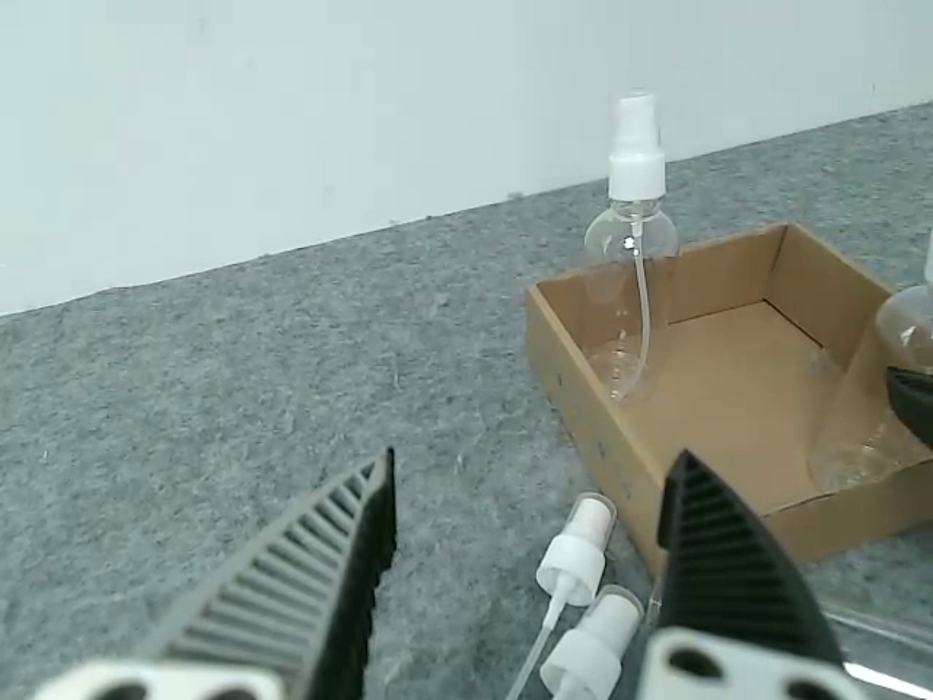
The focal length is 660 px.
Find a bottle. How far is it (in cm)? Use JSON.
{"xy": [630, 244], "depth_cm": 27.4}
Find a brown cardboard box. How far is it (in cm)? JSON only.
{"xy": [766, 298], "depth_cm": 35.1}
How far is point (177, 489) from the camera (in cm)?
29.4
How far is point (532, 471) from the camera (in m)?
0.282
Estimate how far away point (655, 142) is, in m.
0.252
